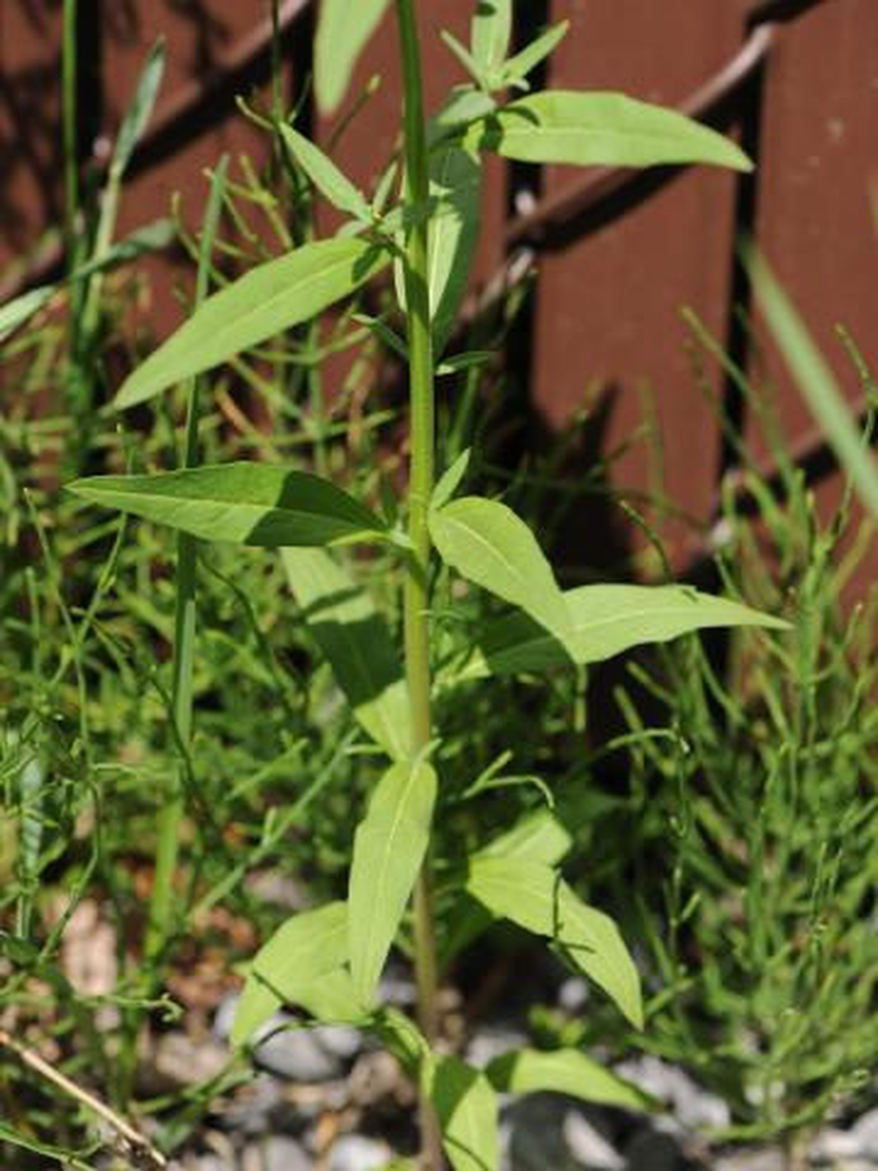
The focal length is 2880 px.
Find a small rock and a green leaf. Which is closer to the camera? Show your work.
Small rock: pixel (676, 1094), depth ≈ 84.0 cm
Green leaf: pixel (603, 628), depth ≈ 66.1 cm
Depths: 66.1 < 84.0
Closer to the camera: green leaf
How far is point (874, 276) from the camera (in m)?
0.831
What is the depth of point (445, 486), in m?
0.642
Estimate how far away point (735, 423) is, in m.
0.864
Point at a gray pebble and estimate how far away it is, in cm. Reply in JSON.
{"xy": [296, 1055], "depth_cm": 84.3}
